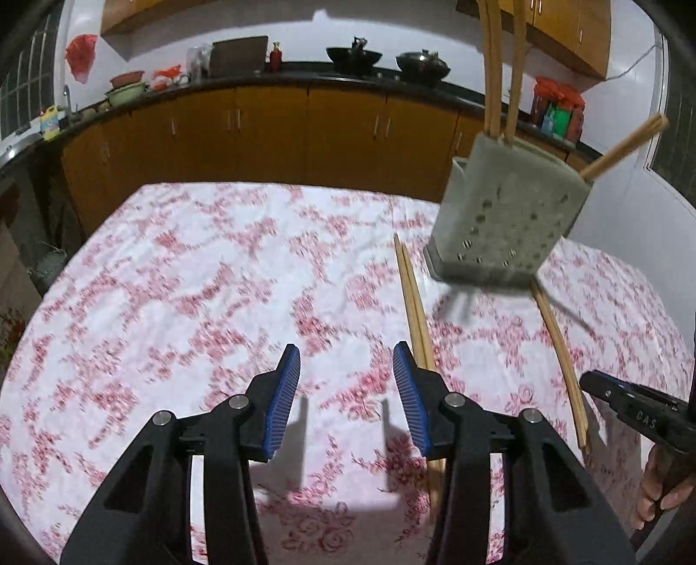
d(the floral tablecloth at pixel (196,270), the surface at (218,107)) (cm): 134.6
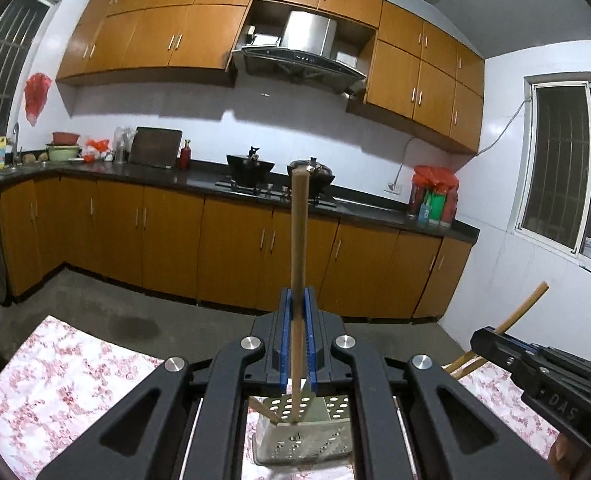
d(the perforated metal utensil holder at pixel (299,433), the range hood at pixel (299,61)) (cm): 161.3
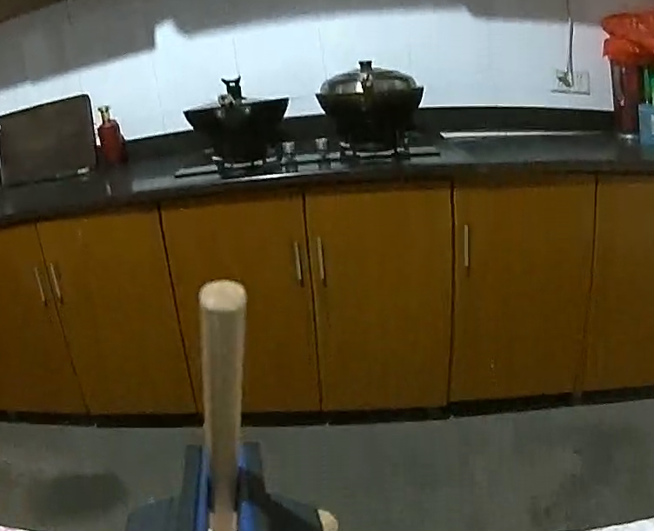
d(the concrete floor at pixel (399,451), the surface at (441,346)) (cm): 31.8
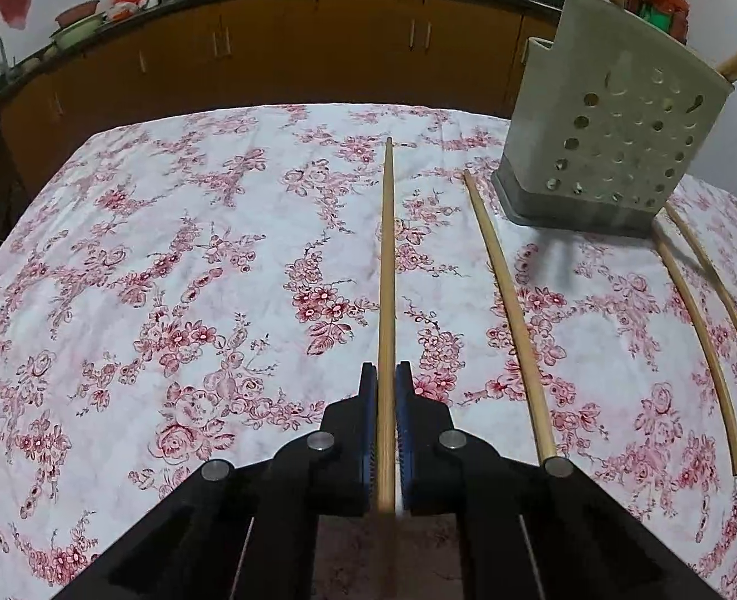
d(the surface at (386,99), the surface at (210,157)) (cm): 119.7
